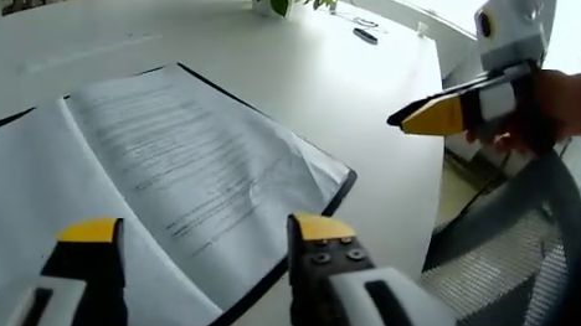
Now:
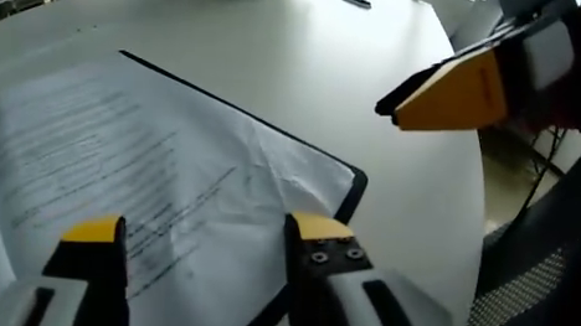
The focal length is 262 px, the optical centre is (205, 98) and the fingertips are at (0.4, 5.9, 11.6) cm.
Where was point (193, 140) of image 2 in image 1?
[248, 144]
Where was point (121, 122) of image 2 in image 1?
[200, 123]
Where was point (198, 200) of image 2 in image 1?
[243, 189]
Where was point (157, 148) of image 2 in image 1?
[223, 147]
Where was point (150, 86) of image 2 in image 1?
[215, 97]
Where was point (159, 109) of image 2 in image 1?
[225, 117]
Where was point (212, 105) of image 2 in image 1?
[259, 118]
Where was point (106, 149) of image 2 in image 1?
[194, 142]
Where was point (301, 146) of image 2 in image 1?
[315, 151]
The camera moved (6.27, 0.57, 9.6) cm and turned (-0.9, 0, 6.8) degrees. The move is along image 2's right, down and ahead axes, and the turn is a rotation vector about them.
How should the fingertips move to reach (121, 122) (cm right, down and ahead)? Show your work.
In image 1: (200, 123)
Lens distortion: small
Without the rotation = (200, 123) rotated by (0.9, 0, -6.8) degrees = (203, 119)
Shift in x = 203 - 121 = 82 px
Pixels from centre = 203 - 205 = -2 px
Depth = (focal length * move right - pixels from centre * move ahead) / shift = (262 * 6.27 - (-2) * 9.6) / 82 = (1642.74 - (-19.2)) / 82 = 1661.94 / 82 = 20.3 cm
Right of the camera ~ -6.8 cm
Down from the camera ~ 1.9 cm
Offset = (right, down, depth) - fingertips = (-6.8, 1.9, 20.3) - (0.4, 5.9, 11.6) = (-7.2, -4.0, 8.7) cm
Between the fingers? no
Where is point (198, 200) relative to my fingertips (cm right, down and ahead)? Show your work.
In image 1: (243, 189)
Lens distortion: too large to triangulate
Estimated depth ~ 13.2 cm
Right of the camera ~ -0.4 cm
Down from the camera ~ 5.4 cm
Offset = (right, down, depth) - fingertips = (-0.4, 5.4, 13.2) - (0.4, 5.9, 11.6) = (-0.8, -0.5, 1.6) cm
Between the fingers? no
